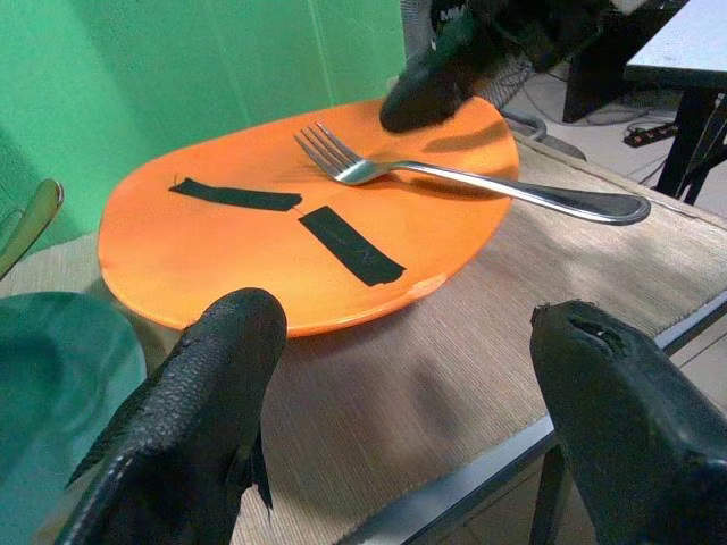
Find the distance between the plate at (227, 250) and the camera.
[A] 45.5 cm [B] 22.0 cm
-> B
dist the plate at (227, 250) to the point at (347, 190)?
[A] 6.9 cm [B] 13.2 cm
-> A
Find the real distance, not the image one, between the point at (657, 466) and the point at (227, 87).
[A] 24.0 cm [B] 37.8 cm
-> B
